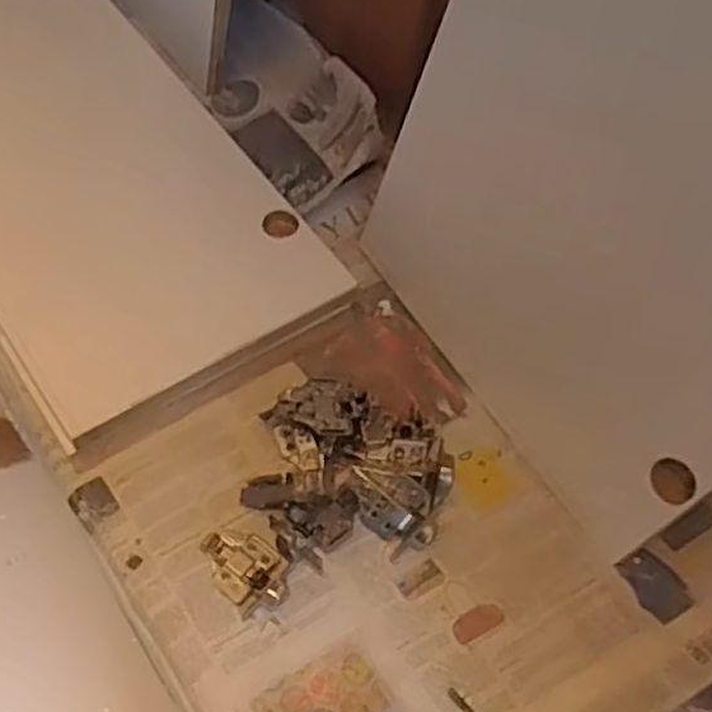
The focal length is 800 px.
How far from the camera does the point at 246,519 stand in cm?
65.0

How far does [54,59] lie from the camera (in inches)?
34.46

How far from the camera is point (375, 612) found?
0.628 m

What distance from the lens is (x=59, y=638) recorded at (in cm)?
153.3

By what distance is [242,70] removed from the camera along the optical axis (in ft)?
3.171

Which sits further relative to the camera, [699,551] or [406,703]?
[699,551]

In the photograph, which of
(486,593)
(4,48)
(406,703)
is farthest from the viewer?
(4,48)

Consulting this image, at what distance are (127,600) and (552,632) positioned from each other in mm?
343

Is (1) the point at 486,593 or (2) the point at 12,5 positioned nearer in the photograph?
(1) the point at 486,593

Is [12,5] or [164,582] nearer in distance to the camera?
[164,582]

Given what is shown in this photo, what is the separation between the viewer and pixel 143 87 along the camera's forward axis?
0.886 meters

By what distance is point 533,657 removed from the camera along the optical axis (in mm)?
621

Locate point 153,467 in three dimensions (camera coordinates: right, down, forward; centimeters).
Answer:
(-17.9, 9.9, 67.7)

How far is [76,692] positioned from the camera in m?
1.577

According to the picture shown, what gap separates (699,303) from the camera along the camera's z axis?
0.607m

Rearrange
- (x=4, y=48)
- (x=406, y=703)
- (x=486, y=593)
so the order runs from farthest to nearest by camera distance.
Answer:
(x=4, y=48), (x=486, y=593), (x=406, y=703)

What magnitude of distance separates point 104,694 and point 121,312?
108.7 cm

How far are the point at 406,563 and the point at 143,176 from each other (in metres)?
0.511

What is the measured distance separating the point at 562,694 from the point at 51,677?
4.325ft

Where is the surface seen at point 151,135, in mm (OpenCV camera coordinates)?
(-223, -223, 886)

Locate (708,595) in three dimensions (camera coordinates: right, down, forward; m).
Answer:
(0.273, 0.196, 0.663)

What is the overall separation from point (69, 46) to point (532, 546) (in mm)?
684

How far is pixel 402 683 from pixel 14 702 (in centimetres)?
130.8
